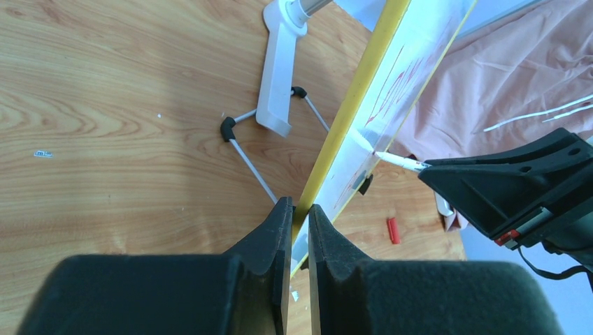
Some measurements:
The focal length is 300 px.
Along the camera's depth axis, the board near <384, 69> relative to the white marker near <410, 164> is closer.
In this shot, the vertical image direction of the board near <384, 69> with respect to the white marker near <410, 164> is up.
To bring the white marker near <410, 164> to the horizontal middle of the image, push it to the left.
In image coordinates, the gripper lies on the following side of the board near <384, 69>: left.
